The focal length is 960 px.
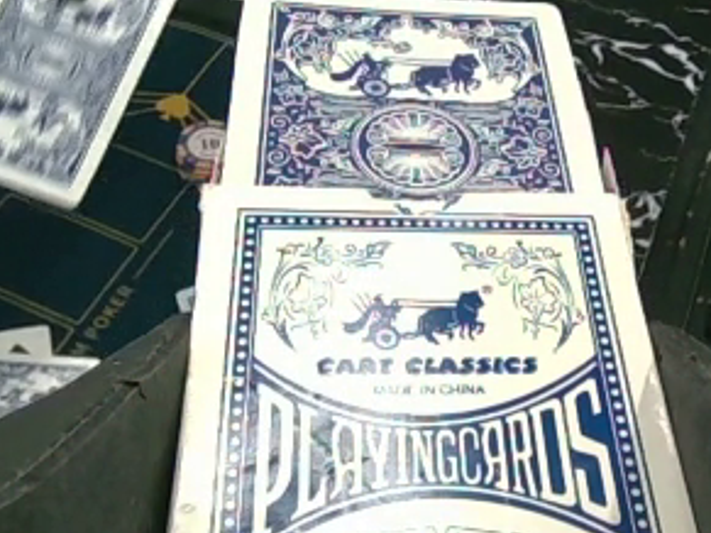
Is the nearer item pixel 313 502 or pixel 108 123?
pixel 313 502

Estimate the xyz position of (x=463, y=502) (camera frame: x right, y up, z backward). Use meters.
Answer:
(0.013, -0.029, -0.119)

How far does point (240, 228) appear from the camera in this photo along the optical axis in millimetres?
145

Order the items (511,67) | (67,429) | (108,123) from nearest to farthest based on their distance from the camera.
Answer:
1. (67,429)
2. (511,67)
3. (108,123)

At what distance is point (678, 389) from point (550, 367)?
18 mm

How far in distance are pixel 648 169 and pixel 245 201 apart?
55.6 cm

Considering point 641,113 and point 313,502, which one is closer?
point 313,502

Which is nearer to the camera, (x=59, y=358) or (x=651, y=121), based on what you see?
(x=59, y=358)

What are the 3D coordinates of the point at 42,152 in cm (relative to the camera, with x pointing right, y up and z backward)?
(-10.5, 3.9, -33.1)

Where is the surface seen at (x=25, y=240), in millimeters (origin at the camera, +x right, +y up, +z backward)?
(-191, 15, -574)

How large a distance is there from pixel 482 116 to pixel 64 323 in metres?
0.424

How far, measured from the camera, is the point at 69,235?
579 millimetres

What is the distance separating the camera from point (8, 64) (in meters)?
0.337

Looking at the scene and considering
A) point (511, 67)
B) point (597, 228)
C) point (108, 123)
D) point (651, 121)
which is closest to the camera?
point (597, 228)

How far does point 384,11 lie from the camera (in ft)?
0.604

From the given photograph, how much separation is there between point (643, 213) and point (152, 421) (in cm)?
56.4

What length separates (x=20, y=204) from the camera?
59.0cm

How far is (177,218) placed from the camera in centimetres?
59.2

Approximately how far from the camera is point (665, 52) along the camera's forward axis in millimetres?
730

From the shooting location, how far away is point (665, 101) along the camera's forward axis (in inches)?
27.44

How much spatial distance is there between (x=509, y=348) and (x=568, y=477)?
2.0 cm

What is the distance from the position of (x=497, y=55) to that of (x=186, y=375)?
0.086 metres

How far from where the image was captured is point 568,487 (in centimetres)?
11.9
